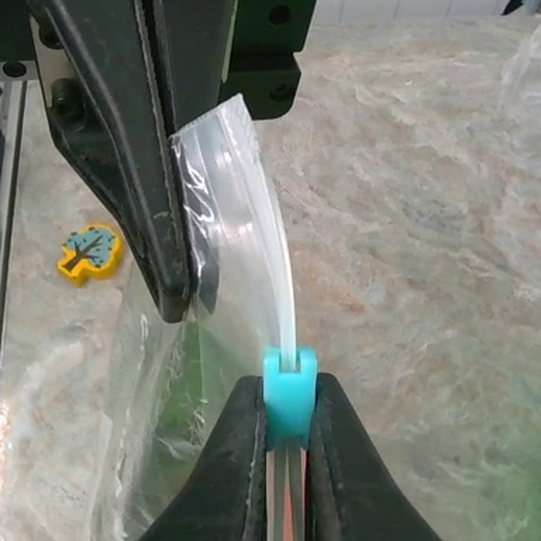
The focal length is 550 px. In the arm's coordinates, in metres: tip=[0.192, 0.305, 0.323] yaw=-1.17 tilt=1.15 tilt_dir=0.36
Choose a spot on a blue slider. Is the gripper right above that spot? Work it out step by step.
Blue slider: at (288, 379)
Spot straight below the gripper: (287, 405)
Gap right in the image ≈ 0.000 m
Gap up in the image ≈ -0.001 m
Image right, in the arm's axes = (cos(yaw), sin(yaw)) = (cos(-1.17), sin(-1.17)) = (0.390, -0.921)
Image up, in the arm's axes = (-sin(yaw), cos(yaw)) = (0.921, 0.390)
Move = gap right × image right + gap up × image up = 0.000 × (0.390, -0.921) + (-0.001) × (0.921, 0.390) = (-0.001, 0.000) m
Target = tip + move = (0.192, 0.305) + (-0.001, 0.000) = (0.191, 0.305) m
Distance to move = √((-0.001)² + 0.000²) = 0.001 m
Lined up (within 0.02 m)? 0.001 < 0.02, so yes
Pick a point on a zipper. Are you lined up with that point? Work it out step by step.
Zipper: at (276, 266)
Spot straight below the gripper: (287, 405)
Gap right in the image ≈ -0.002 m
Gap up in the image ≈ 0.017 m
Image right, in the arm's axes = (cos(yaw), sin(yaw)) = (cos(-1.17), sin(-1.17)) = (0.390, -0.921)
Image up, in the arm's axes = (-sin(yaw), cos(yaw)) = (0.921, 0.390)
Move = gap right × image right + gap up × image up = -0.002 × (0.390, -0.921) + 0.017 × (0.921, 0.390) = (0.015, 0.008) m
Target = tip + move = (0.192, 0.305) + (0.015, 0.008) = (0.207, 0.313) m
Distance to move = √(0.015² + 0.008²) = 0.017 m
Lined up (within 0.02 m)? 0.017 < 0.02, so yes
